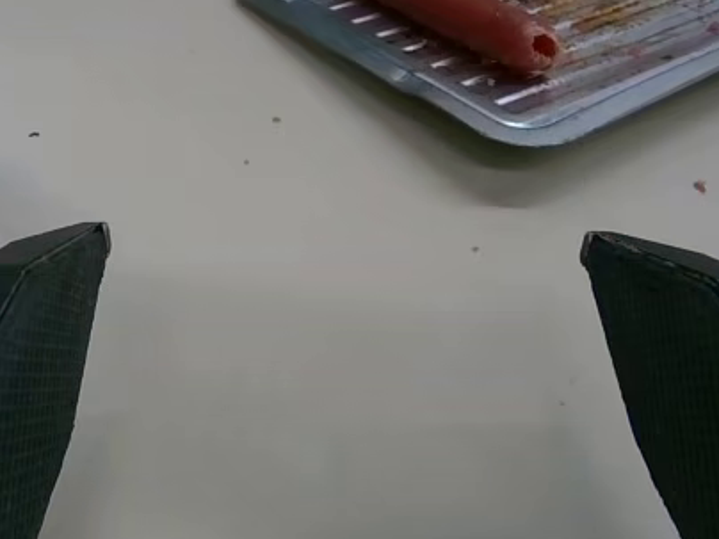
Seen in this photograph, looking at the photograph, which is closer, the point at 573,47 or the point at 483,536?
the point at 483,536

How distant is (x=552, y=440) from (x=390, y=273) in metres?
0.043

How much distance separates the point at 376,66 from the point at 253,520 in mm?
120

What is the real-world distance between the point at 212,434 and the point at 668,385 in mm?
64

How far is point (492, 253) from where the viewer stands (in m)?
0.142

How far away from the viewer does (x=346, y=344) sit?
12.3 cm

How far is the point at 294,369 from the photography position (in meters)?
0.118

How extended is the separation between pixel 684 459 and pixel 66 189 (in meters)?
0.122

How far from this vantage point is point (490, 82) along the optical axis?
192mm

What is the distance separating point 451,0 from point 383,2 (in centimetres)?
2.6

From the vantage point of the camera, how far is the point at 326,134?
16.5 cm

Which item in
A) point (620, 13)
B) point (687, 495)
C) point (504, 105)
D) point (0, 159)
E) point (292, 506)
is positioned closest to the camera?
point (687, 495)

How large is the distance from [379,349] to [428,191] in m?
0.046

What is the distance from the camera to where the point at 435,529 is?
0.331 feet

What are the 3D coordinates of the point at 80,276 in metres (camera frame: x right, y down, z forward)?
(-0.037, 0.001, 0.090)

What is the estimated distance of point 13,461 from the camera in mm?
68

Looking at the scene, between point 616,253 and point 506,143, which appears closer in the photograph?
point 616,253

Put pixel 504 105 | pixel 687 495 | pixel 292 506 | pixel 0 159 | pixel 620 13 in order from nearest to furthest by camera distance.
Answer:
1. pixel 687 495
2. pixel 292 506
3. pixel 0 159
4. pixel 504 105
5. pixel 620 13

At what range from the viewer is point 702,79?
17.8 cm

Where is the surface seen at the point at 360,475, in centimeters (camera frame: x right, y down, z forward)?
(0.0, 3.1, 10.7)

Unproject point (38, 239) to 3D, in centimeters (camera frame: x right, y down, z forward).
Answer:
(-4.1, -0.4, 8.6)

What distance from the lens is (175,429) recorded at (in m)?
0.107

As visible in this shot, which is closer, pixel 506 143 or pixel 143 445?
pixel 143 445
